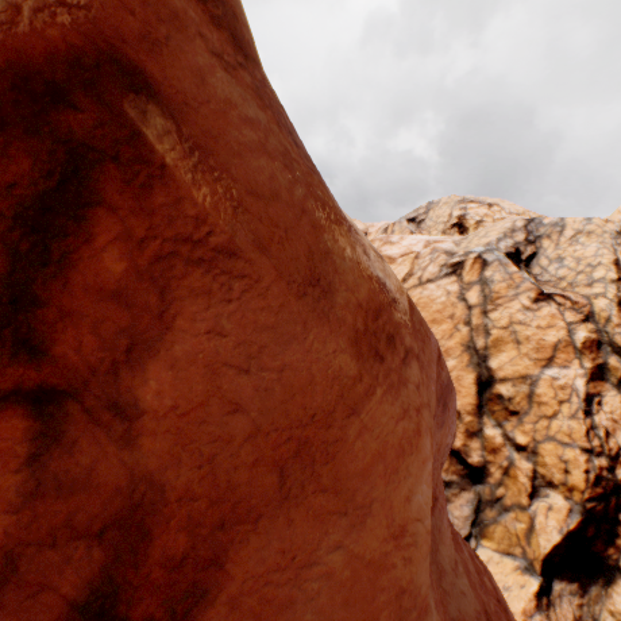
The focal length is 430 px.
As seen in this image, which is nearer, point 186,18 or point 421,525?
point 186,18

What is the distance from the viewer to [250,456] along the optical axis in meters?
2.48

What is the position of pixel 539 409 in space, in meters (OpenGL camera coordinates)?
(10.33, -4.54, -19.60)

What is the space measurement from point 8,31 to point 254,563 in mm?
2950

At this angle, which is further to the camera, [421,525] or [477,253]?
[477,253]

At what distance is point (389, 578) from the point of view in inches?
123

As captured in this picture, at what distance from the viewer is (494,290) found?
72.3ft

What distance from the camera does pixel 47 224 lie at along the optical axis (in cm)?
189

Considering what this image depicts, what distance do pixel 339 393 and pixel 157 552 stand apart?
1393mm

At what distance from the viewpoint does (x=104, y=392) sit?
204 centimetres

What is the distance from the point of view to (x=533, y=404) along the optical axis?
64.8ft

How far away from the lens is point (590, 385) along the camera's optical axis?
19359 millimetres

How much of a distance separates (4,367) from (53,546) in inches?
35.4

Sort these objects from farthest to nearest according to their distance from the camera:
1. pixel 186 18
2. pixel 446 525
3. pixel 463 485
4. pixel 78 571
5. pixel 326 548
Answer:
pixel 463 485 > pixel 446 525 > pixel 326 548 > pixel 186 18 > pixel 78 571

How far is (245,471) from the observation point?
2470mm

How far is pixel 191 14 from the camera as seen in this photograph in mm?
2578

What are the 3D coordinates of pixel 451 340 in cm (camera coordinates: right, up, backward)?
(730, -164, -2258)

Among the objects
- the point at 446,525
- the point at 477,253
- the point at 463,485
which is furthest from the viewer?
the point at 477,253

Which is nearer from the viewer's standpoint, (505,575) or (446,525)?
(446,525)

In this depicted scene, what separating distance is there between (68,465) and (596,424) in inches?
858

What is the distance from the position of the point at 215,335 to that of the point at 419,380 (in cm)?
205

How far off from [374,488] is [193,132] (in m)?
2.54

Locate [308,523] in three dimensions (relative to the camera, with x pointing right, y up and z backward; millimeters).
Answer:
(-16, -1378, -2729)
